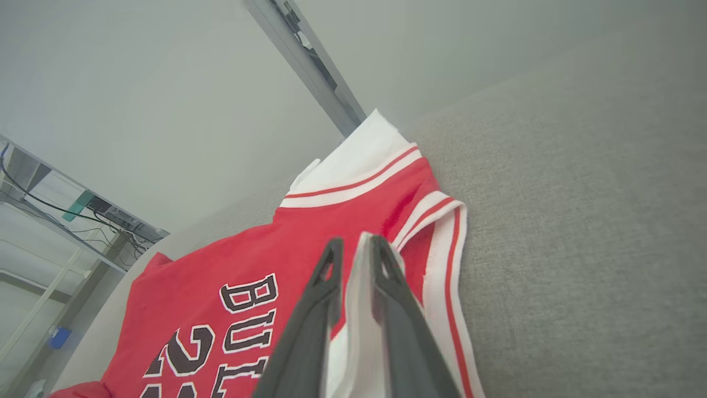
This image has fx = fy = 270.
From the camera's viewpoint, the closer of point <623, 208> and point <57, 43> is point <623, 208>.
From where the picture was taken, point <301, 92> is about 567 millimetres away.
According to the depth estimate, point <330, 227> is 218 millimetres from the camera.
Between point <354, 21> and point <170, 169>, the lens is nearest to point <354, 21>.
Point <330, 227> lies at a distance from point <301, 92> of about 436 millimetres.
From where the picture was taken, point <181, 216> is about 1027 millimetres away.
